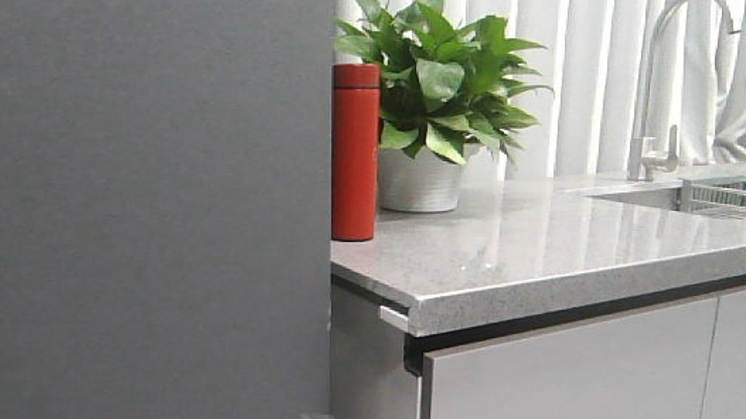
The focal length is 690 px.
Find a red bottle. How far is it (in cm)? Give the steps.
Position in the image: (357, 81)
Edge pixels: (354, 240), (356, 64)
Size in the image = √((356 − 354)² + (240 − 64)²) = 176 px
Real size ≈ 21.9 cm
Distance from the camera = focal length × real size / size in the image = 690 × 21.9 / 176 = 85.9 cm
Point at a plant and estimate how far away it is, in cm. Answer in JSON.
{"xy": [449, 84], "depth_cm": 98.9}
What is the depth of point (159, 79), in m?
0.504
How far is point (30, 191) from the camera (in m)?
0.476
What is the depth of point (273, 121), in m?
0.567
